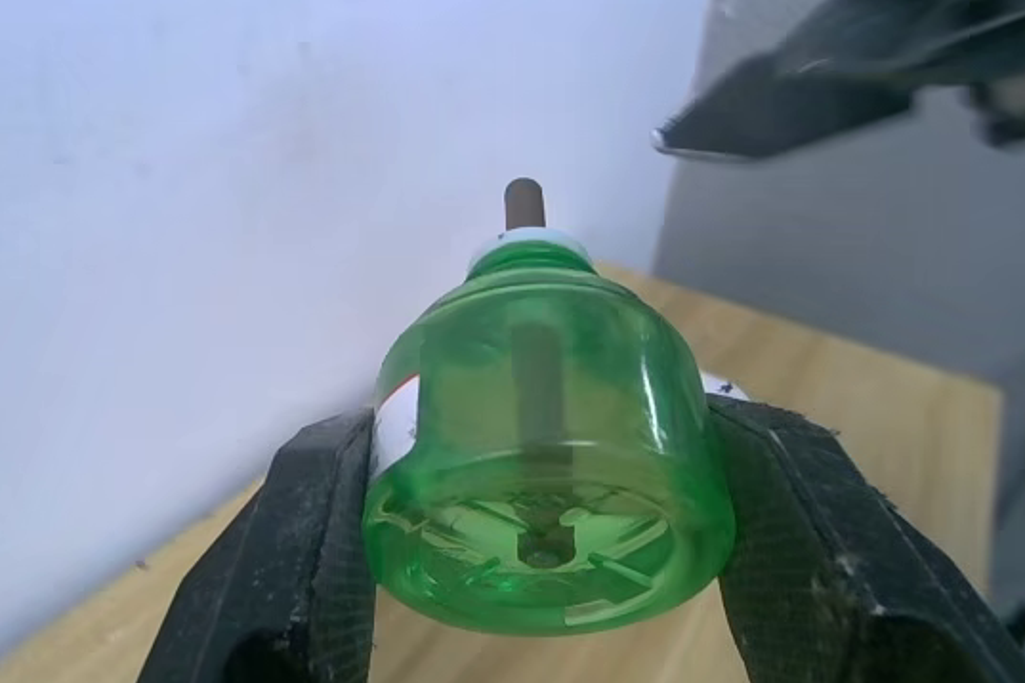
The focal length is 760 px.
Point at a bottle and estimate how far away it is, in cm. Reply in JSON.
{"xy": [546, 496], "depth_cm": 7.7}
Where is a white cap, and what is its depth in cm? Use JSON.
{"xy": [516, 235], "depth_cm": 10.8}
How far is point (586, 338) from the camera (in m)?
0.083
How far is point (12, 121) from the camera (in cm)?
20.2
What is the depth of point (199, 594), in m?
0.064
